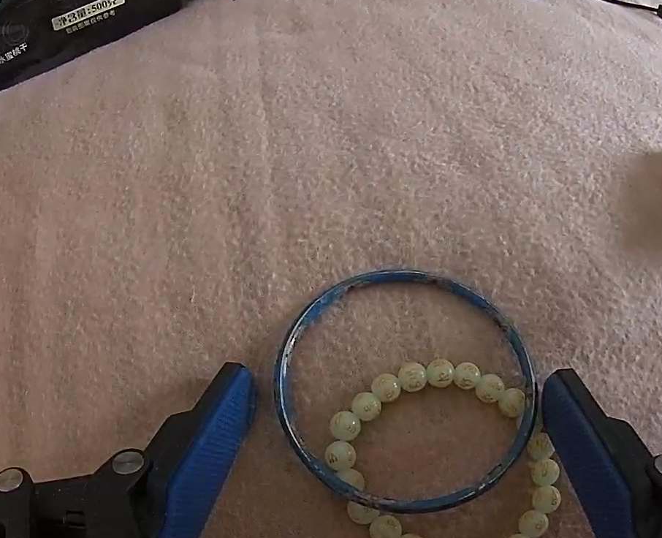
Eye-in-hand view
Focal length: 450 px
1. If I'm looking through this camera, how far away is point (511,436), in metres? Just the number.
0.107
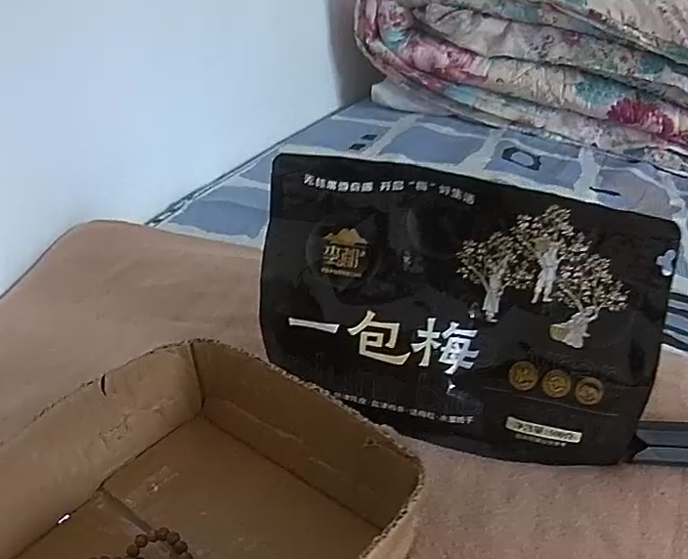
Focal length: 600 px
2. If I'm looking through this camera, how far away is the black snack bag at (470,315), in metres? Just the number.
0.336
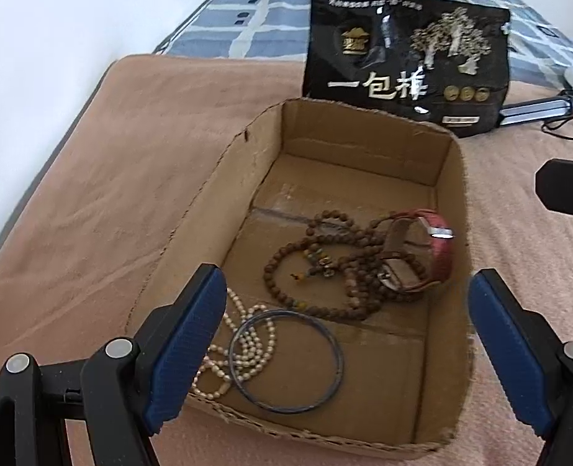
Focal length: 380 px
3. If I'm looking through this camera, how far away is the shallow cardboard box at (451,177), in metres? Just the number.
0.287
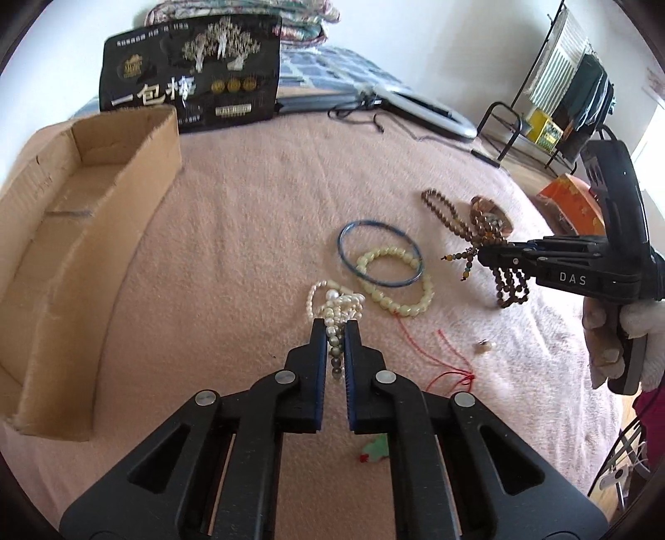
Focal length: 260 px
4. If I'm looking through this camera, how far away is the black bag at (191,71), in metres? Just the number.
0.204
